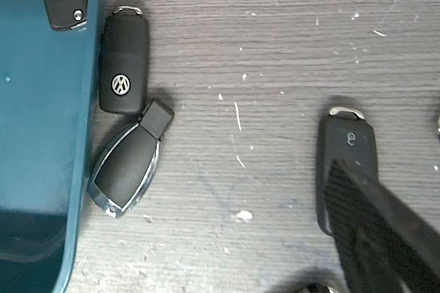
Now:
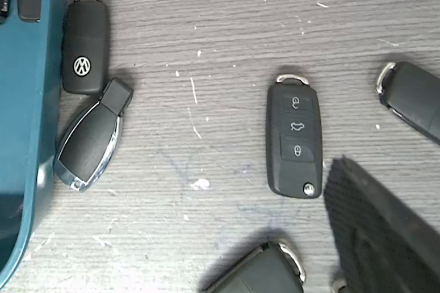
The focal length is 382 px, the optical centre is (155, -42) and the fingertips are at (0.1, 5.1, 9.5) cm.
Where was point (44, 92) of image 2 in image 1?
[88, 108]
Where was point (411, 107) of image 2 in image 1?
out of view
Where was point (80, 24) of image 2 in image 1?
[119, 39]
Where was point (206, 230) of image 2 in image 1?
[248, 266]
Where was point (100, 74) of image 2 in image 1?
[140, 93]
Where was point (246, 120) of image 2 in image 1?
[294, 152]
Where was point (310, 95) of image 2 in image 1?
[366, 131]
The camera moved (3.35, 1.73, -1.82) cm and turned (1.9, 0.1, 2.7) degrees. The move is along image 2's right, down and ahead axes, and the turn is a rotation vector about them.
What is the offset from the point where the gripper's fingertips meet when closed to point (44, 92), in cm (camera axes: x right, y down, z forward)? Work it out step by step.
In image 1: (88, 108)
Lens distortion: small
With the camera's turn undone = (88, 108) rotated by (-1.9, -0.1, -2.7) degrees = (94, 126)
Parallax in x = 94 - 44 = 50 px
Pixels from centre = 94 - 155 = -61 px
Depth = (focal length * move right - pixels from centre * move ahead) / parallax = (382 * 3.35 - (-61) * (-1.82)) / 50 = (1279.7 - 111.02) / 50 = 1168.68 / 50 = 23.4 cm
Right of the camera: about -6.8 cm
Down from the camera: about 7.7 cm
From the fingertips = (right, down, depth) - fingertips = (-6.8, 7.7, 23.4) - (0.1, 5.1, 9.5) = (-6.9, 2.6, 13.9) cm
Between the fingers? no
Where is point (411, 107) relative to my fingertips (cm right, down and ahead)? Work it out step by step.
In image 1: out of view, so can't triangulate
Estimated depth: about 24.0 cm
Right of the camera: about 16.2 cm
Down from the camera: about 8.8 cm
From the fingertips = (right, down, depth) - fingertips = (16.2, 8.8, 24.0) - (0.1, 5.1, 9.5) = (16.1, 3.7, 14.5) cm
Between the fingers? no
